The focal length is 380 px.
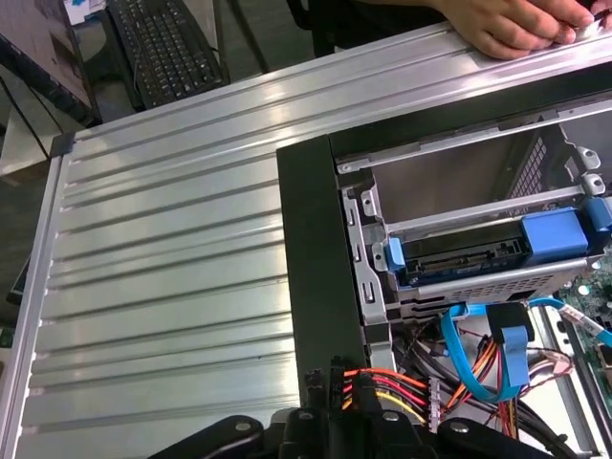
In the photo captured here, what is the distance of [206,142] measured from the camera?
507mm

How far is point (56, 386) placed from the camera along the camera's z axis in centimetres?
42.8

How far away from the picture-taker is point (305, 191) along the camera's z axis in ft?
0.75

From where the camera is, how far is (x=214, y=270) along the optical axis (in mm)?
431

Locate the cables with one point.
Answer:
(513, 358)

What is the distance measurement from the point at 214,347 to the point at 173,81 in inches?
20.02

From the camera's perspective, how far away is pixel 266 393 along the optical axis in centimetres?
36.3

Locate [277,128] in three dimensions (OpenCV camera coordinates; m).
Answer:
(-0.036, -0.135, 0.485)

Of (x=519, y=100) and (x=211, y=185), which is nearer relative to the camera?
(x=519, y=100)

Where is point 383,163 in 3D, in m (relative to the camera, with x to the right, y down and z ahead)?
(0.048, -0.043, 0.233)

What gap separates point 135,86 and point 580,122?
0.72 m

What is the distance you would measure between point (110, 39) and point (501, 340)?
36.60 inches

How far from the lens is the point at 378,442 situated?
0.327 feet

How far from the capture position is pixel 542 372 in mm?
296

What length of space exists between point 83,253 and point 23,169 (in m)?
0.40

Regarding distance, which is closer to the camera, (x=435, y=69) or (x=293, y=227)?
(x=293, y=227)

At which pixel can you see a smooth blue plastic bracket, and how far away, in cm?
[553, 234], 19.8 cm

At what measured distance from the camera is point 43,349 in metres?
0.45

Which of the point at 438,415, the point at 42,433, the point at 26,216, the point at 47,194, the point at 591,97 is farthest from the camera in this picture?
the point at 26,216
